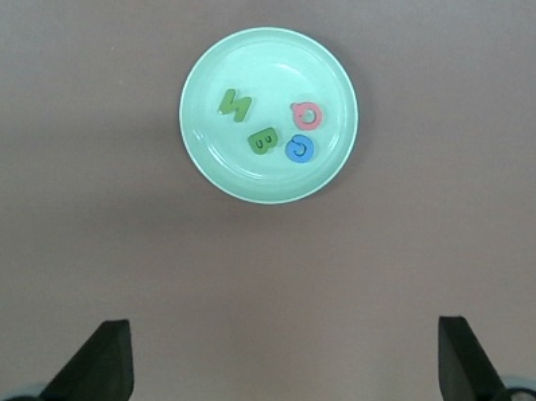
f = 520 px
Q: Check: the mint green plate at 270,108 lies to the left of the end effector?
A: yes
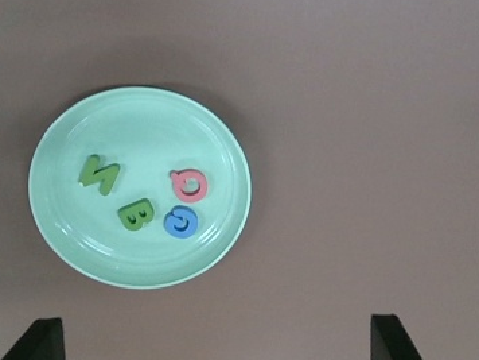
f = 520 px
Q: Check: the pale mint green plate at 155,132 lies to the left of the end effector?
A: yes
